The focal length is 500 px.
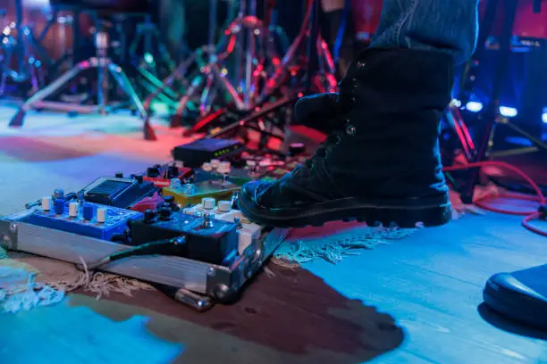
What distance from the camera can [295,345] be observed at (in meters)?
0.69

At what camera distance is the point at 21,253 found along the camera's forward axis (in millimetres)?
939

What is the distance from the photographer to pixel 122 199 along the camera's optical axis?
3.48ft

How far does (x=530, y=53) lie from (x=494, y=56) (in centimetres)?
14

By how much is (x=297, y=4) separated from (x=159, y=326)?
3.26 meters

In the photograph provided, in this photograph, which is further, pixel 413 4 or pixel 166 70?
pixel 166 70

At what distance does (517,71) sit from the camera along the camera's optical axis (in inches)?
84.7

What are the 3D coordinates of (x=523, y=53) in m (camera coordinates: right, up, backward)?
(1.06, 0.55, -2.12)

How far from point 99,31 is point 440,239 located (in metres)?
2.39

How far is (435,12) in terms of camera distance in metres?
0.77

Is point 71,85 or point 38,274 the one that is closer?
point 38,274

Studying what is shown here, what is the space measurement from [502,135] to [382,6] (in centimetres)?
179

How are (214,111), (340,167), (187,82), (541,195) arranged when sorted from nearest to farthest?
(340,167) < (541,195) < (214,111) < (187,82)

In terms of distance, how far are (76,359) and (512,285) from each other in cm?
64

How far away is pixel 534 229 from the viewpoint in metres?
1.31

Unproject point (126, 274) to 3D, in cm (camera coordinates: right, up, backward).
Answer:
(-25, -16, -84)

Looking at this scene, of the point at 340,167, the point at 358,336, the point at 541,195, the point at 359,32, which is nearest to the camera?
the point at 358,336

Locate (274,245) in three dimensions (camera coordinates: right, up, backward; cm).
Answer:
(0, -13, -100)

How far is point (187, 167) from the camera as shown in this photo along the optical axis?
146 cm

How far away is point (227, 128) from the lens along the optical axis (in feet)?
6.86

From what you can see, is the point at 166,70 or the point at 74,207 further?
the point at 166,70

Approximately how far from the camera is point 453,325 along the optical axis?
2.58ft

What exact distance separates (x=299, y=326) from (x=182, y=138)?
1977 mm
